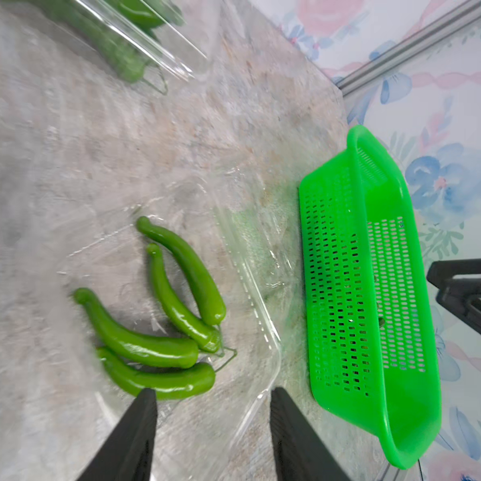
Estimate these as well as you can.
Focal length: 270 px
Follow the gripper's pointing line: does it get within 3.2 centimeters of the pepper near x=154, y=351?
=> nope
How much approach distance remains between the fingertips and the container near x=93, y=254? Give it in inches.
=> 4.2 inches
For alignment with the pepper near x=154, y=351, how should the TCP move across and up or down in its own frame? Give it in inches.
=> 1.6 inches left and 2.3 inches down
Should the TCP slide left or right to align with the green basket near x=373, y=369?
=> right
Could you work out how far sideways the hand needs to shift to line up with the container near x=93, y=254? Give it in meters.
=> 0.086 meters left
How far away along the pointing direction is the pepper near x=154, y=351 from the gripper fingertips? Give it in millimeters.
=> 73 millimeters
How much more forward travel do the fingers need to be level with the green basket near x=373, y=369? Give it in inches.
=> 4.9 inches
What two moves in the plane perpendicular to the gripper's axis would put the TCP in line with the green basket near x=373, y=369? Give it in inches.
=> 6.3 inches right and 5.4 inches down
